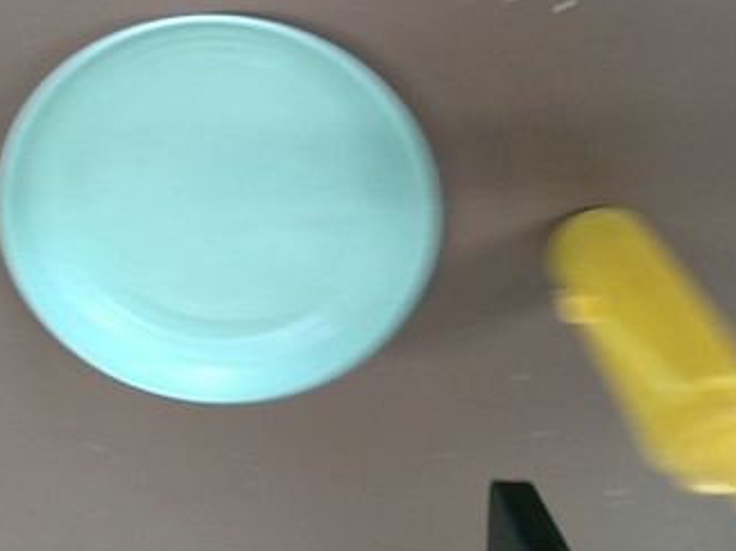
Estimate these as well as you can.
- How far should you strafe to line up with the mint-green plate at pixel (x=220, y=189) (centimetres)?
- My estimate is 2.5 centimetres left.
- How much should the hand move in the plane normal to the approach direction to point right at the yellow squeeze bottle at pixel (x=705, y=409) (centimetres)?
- You'd move 15.4 centimetres right and 3.6 centimetres down.
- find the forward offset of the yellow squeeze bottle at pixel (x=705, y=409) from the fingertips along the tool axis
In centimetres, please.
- It's 13.6 centimetres.
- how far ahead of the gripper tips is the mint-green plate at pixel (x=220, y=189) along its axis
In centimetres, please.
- That'd be 26.2 centimetres.
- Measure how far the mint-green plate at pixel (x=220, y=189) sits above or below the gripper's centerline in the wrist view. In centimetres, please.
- 2.6 centimetres up.
